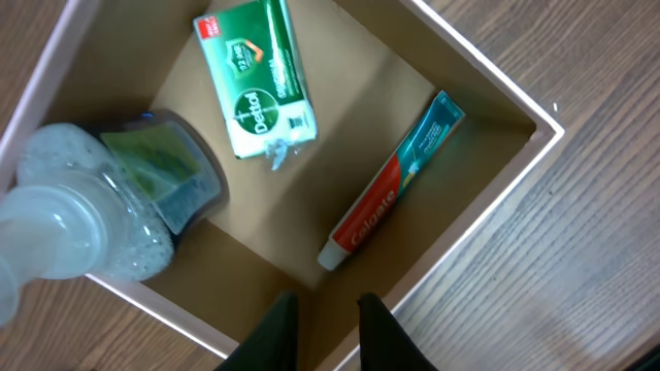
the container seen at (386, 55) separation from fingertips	18cm
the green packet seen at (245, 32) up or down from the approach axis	up
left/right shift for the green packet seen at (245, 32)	left 5cm
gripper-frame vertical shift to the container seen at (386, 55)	up 5cm
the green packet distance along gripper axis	14cm
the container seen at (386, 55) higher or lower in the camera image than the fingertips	higher
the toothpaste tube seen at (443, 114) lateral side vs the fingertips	right
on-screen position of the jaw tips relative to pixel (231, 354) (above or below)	above
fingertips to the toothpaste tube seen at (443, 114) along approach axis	16cm
